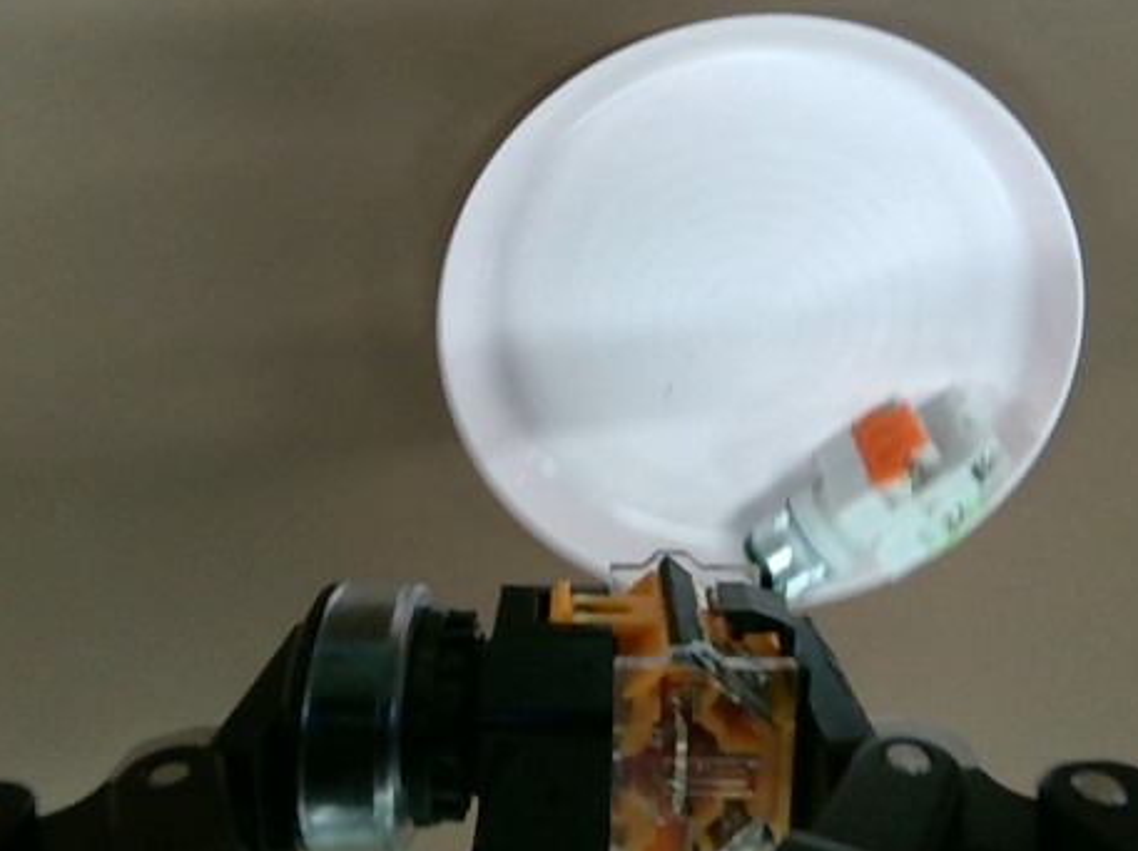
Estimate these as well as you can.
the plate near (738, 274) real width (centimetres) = 18.6
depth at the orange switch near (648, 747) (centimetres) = 12.5
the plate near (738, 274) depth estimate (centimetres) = 28.8
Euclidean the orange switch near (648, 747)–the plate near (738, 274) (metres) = 0.178
